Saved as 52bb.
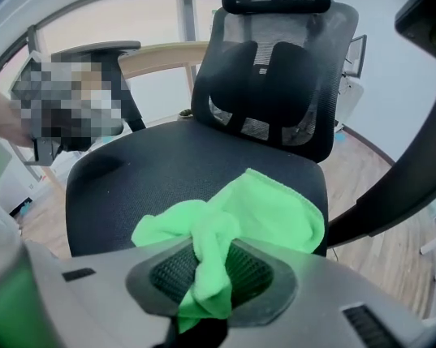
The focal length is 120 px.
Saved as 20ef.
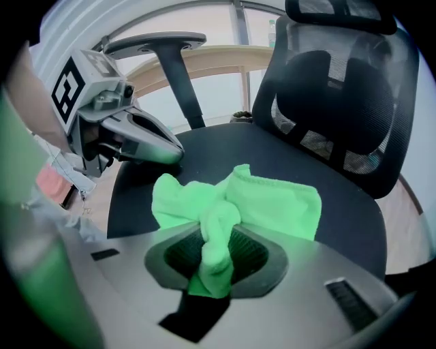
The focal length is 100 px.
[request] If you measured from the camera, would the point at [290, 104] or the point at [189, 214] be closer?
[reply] the point at [189, 214]
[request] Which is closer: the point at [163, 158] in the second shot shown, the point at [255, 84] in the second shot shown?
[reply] the point at [163, 158] in the second shot shown
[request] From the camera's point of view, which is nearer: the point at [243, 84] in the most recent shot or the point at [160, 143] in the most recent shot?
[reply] the point at [160, 143] in the most recent shot
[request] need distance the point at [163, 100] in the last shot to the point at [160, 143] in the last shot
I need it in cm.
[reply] 149.4 centimetres
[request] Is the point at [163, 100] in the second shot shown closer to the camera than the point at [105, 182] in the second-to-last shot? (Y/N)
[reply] N
